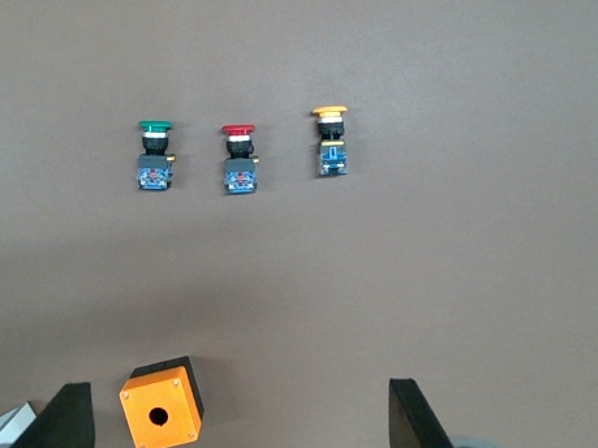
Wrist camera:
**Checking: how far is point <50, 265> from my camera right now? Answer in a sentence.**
The range from the camera to point <50, 265> is 59.6 centimeters.

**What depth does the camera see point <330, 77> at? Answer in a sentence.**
The z-distance from the camera to point <330, 77> is 58.3 centimeters.

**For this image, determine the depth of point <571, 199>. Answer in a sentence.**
Looking through the camera, point <571, 199> is about 61.8 centimeters away.

